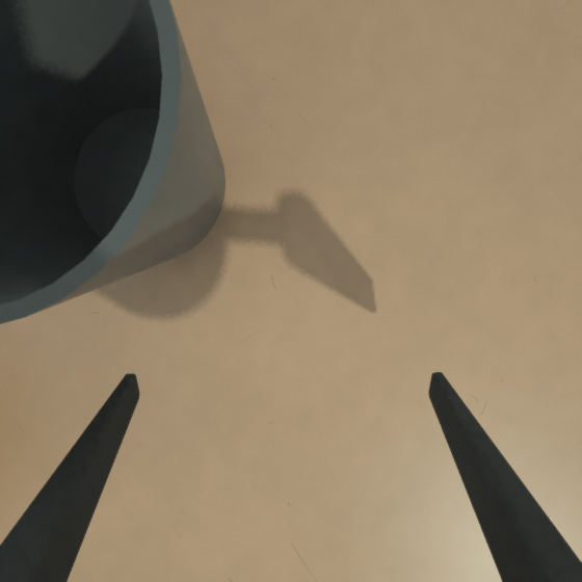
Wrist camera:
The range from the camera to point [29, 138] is 134 millimetres.
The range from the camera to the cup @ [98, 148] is 155 millimetres.
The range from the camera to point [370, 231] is 154 millimetres.
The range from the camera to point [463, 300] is 153 millimetres.
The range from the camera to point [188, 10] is 154 millimetres.
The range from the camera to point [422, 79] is 150 millimetres.
